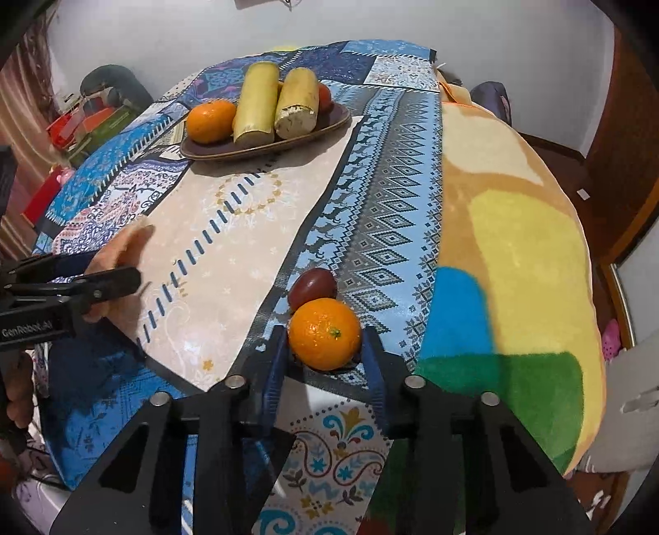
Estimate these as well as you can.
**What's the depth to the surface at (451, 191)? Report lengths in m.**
0.166

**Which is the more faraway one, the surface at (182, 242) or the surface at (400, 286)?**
surface at (182, 242)

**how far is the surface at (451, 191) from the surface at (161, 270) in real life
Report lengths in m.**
0.218

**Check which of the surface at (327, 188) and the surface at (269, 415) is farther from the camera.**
surface at (327, 188)

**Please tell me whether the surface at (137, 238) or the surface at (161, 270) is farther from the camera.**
surface at (137, 238)

